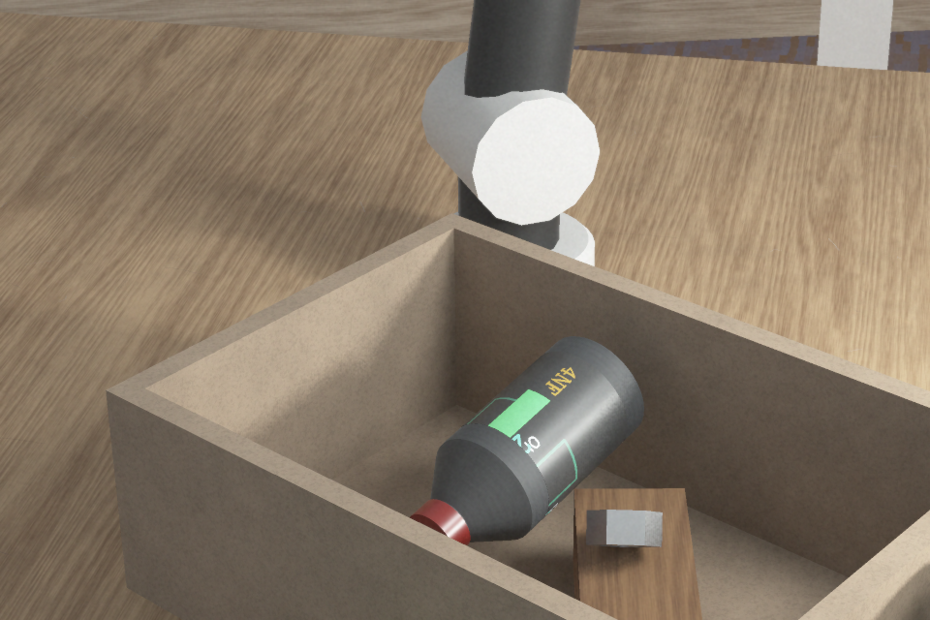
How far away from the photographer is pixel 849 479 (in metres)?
1.096

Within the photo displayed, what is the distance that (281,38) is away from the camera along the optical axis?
1.813 m

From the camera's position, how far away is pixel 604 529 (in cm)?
104.0

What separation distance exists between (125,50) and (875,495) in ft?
2.989

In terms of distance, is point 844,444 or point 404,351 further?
point 404,351

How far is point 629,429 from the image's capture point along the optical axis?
1127mm

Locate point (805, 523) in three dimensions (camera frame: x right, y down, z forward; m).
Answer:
(0.178, 0.112, 1.128)

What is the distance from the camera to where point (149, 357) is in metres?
1.339

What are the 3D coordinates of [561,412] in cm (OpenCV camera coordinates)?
(4.9, 5.2, 109.3)

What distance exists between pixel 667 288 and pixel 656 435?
250 millimetres

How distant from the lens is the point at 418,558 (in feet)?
3.121

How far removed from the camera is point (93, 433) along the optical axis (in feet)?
4.138

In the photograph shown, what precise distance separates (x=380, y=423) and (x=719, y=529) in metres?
0.204

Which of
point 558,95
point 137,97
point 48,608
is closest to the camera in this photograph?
point 48,608

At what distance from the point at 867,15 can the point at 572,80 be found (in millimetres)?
854

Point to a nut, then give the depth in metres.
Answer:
(624,528), 1.038 metres

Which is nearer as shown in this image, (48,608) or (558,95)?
(48,608)

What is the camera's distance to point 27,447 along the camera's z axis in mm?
1249
